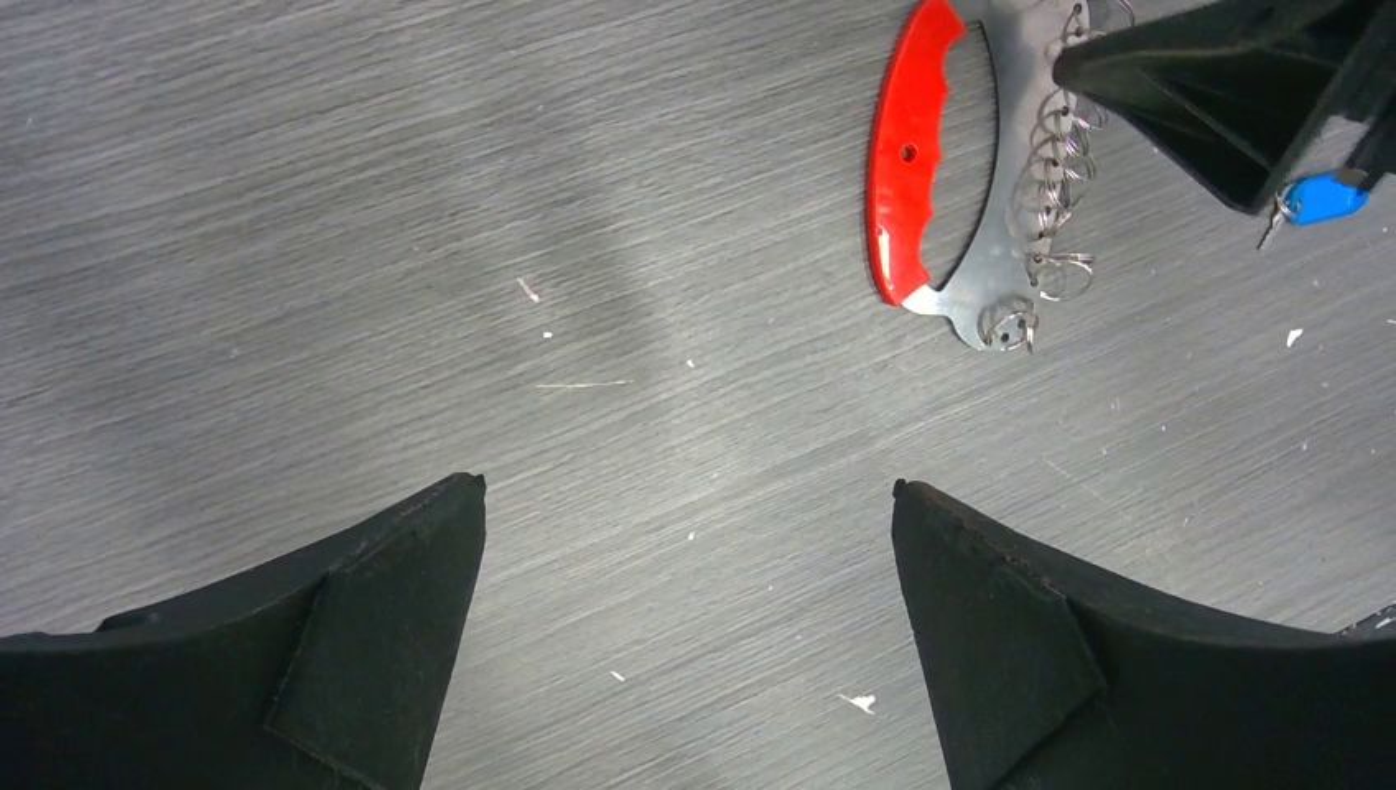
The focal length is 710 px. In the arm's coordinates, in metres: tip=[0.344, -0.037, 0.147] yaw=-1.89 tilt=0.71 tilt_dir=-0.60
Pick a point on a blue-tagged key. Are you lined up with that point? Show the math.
Blue-tagged key: at (1321, 198)
Spot straight below the gripper: (613, 382)
Gap right in the picture ≈ 0.333 m
Gap up in the picture ≈ 0.075 m
Picture right, in the arm's axes = (cos(yaw), sin(yaw)) = (cos(-1.89), sin(-1.89)) = (-0.314, -0.949)
Picture up, in the arm's axes = (-sin(yaw), cos(yaw)) = (0.949, -0.314)
Move = gap right × picture right + gap up × picture up = 0.333 × (-0.314, -0.949) + 0.075 × (0.949, -0.314) = (-0.033, -0.340) m
New position = tip + move = (0.344, -0.037) + (-0.033, -0.340) = (0.311, -0.377) m
Distance to move = √((-0.033)² + (-0.340)²) = 0.342 m
Lined up (within 0.02 m)? 0.342 ≥ 0.02, so no
